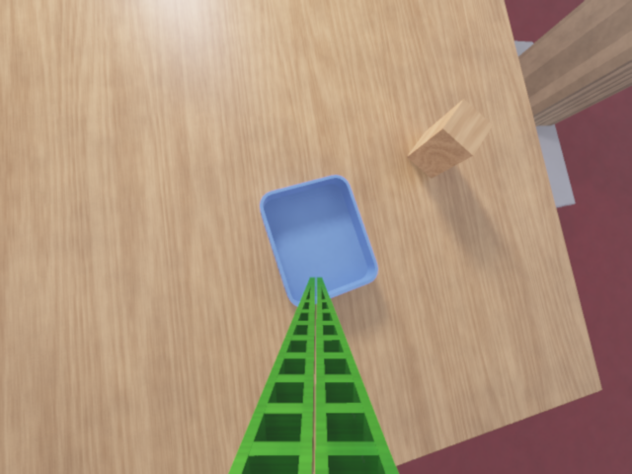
the point at 399,223 range from camera: 260 millimeters.
the point at 500,212 vs the tray at pixel 318,236 depth delta: 52 millimeters.
depth order the point at 422,46 vs the point at 358,291 - farther: The point at 422,46.
